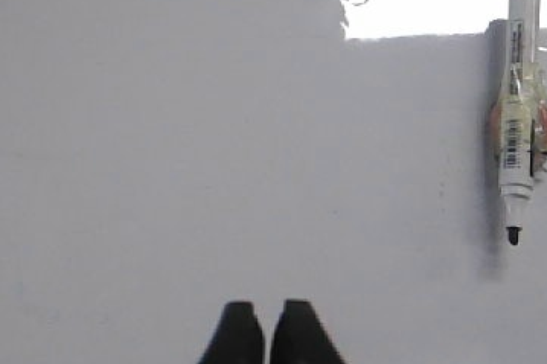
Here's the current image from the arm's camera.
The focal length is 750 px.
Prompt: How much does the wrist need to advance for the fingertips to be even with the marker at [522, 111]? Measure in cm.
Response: 23.0 centimeters

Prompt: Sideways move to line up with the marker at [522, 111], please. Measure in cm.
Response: 12.0 centimeters right

